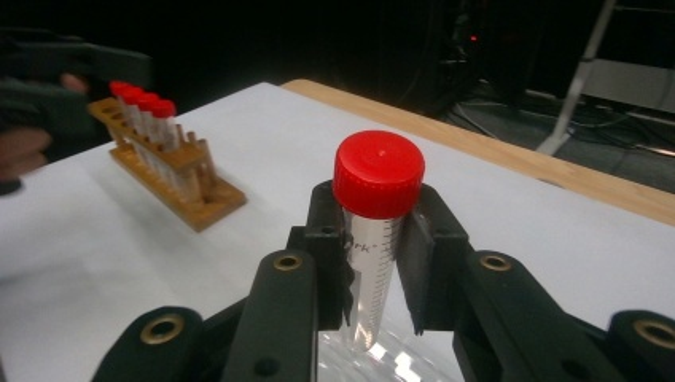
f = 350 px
(1) Distance, the spot at (78, 104) to the red-capped tube at (374, 231)? Report lengths in centimetres.
Solution: About 19.0 cm.
(2) the spot at (441, 29) vs the red-capped tube at (374, 231), which is further away
Solution: The spot at (441, 29).
(3) Which one is closer to the lens, the spot at (444, 145) or the spot at (593, 83), in this image?
Solution: The spot at (444, 145).
(4) what is distance between the spot at (444, 145) and the spot at (201, 220)
Report lengths in centimetres.
Solution: About 36.0 cm.
(5) Could you estimate how far the spot at (78, 104) is from the camera? Report lengths in centimetres.
Solution: About 18.5 cm.
(6) What's the camera depth reading for the spot at (201, 220)? Report lengths in centimetres.
Solution: About 37.0 cm.
